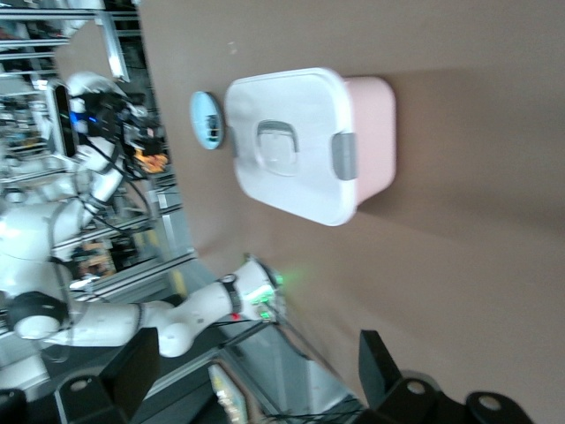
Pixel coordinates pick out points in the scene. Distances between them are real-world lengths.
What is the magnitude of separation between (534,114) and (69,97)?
2.059ft

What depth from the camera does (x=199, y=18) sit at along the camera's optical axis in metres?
0.972

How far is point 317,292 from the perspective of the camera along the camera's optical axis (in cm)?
91.7

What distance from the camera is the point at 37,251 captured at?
661 millimetres

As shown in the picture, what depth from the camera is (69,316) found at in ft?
2.256

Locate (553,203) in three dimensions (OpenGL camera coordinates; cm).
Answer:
(33.4, 1.2, -42.1)

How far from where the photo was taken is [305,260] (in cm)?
91.2

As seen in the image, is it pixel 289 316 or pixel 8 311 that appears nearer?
pixel 8 311

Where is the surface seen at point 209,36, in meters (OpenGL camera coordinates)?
(-0.211, 0.497, -0.955)

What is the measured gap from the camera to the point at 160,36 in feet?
4.040

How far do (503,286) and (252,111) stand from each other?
0.497 meters

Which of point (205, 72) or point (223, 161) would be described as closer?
point (205, 72)

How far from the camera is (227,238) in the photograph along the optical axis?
1.300 m

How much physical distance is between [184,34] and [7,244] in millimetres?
788

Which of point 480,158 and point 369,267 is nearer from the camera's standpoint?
point 480,158

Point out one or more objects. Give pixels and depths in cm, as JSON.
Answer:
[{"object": "box", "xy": [292, 146], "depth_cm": 55.8}]

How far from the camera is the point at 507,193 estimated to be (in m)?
0.461

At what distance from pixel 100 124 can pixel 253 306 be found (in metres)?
0.767
